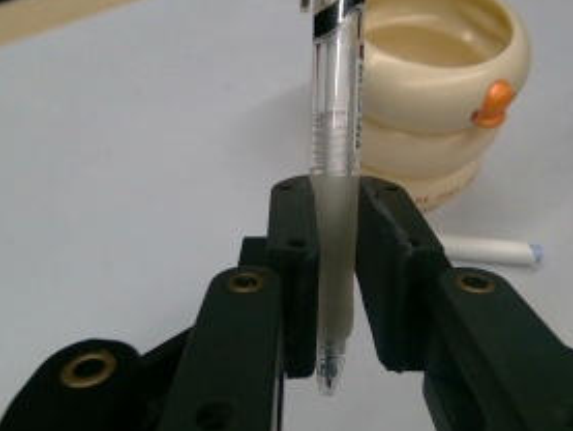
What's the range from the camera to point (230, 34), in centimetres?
Approx. 36.2 cm.
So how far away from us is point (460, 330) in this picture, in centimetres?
Approx. 6.4 cm.
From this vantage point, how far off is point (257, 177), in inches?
Approx. 11.0 in.
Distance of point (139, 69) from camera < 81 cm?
Yes.
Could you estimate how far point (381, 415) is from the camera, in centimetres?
Approx. 20.2 cm.
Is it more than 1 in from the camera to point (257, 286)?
Yes.
